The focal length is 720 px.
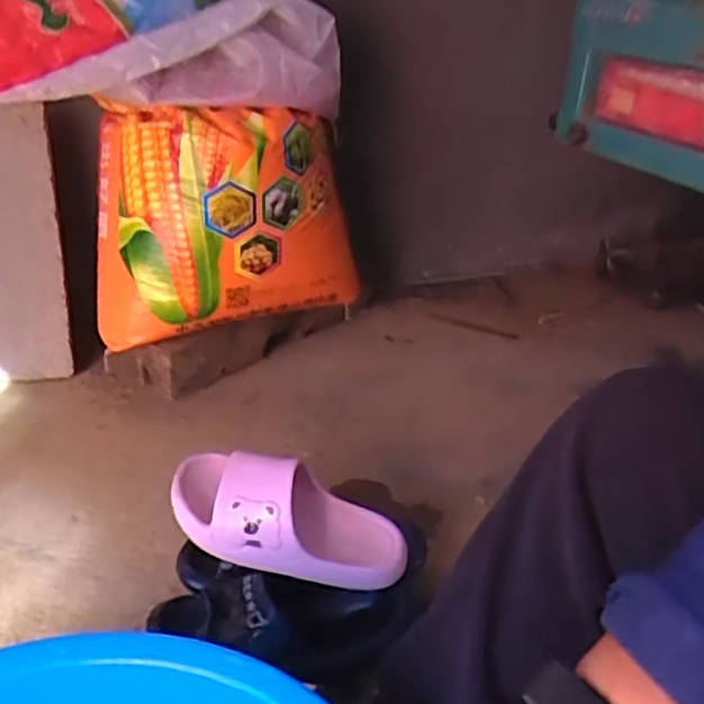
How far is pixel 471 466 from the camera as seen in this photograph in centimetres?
104.2

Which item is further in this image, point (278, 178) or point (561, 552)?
point (278, 178)

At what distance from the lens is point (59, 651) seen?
1.710ft

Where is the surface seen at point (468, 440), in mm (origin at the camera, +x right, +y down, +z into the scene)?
(173, 132, 1075)

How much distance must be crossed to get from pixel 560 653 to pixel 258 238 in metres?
0.716

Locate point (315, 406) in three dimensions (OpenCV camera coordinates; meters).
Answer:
(-0.058, 0.086, 1.136)

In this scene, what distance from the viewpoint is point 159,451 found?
1017mm

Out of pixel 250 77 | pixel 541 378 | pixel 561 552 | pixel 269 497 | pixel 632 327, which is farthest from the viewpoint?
pixel 632 327

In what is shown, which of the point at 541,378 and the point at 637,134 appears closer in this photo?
the point at 637,134

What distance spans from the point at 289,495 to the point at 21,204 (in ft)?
2.175

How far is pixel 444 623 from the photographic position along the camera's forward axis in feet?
1.785

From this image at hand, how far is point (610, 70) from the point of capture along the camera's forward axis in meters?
0.990

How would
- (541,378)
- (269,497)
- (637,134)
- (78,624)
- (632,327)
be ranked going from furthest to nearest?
(632,327) → (541,378) → (637,134) → (78,624) → (269,497)

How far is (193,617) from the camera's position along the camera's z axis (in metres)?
0.721

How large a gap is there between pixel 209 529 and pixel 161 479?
278 millimetres

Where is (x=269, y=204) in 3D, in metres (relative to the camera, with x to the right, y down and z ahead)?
(-0.117, -0.209, 1.019)

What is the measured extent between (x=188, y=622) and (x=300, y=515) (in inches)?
6.02

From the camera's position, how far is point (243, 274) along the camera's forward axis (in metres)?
1.057

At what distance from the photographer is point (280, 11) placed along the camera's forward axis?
3.108ft

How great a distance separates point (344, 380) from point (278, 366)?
12.2cm

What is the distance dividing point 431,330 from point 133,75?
0.683 metres

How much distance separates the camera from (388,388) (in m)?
1.174

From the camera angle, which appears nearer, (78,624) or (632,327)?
(78,624)
